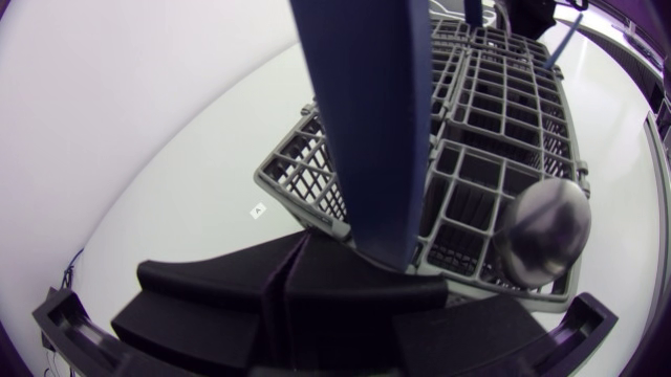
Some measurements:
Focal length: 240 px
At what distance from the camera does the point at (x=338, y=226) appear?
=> Close to 0.090 metres.
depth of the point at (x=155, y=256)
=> About 0.263 metres.
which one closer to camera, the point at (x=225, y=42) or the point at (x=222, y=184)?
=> The point at (x=222, y=184) is the nearer one.
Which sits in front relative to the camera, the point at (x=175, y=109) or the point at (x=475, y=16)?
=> The point at (x=475, y=16) is closer.
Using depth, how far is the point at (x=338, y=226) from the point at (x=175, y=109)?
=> 0.545 metres or so.
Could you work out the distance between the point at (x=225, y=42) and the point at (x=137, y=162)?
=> My estimate is 0.361 metres.
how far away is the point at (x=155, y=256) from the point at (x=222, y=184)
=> My estimate is 0.153 metres.
